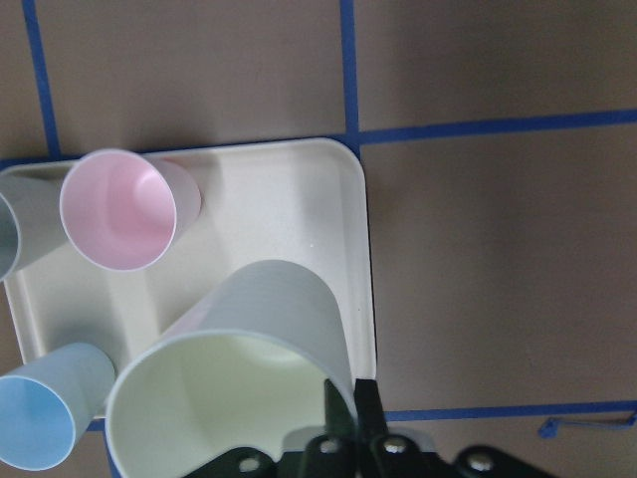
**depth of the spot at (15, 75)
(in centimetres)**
35.7 centimetres

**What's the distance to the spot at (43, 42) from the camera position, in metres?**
0.352 metres

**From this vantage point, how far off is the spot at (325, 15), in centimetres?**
33.6 centimetres

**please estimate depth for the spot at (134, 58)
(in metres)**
0.350 metres

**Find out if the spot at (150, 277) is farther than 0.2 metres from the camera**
Yes

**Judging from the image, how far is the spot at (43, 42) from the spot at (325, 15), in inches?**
8.5 inches

